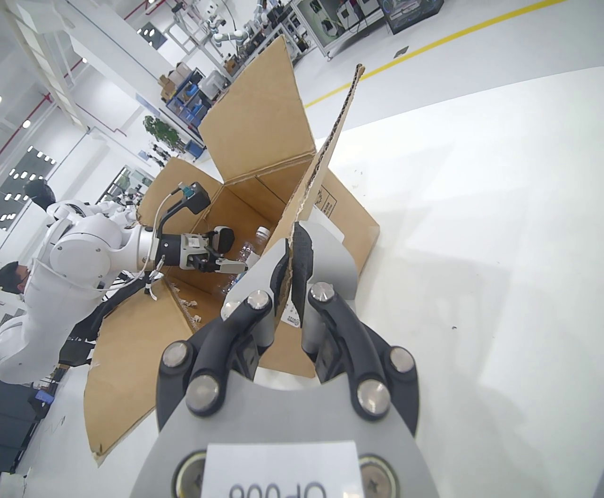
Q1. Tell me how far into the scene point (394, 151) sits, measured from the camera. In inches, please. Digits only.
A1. 16.1

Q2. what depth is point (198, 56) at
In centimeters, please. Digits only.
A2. 524.0

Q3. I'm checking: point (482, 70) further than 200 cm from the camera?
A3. Nope.

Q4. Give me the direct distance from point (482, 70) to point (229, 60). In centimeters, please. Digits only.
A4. 525.3

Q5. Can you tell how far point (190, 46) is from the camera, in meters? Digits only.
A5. 5.148

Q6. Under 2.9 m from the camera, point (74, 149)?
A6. Nope.

